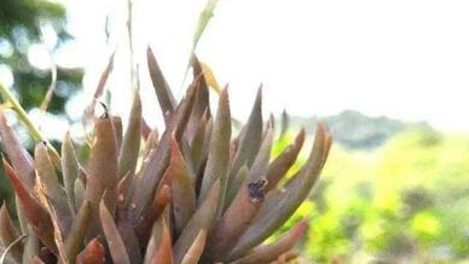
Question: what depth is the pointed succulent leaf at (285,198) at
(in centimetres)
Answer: 27.0 cm

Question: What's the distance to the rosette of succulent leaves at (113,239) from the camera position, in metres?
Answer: 0.251 m

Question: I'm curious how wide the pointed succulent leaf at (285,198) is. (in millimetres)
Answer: 7 mm

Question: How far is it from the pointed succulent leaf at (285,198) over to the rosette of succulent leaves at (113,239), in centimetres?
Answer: 4.9 cm

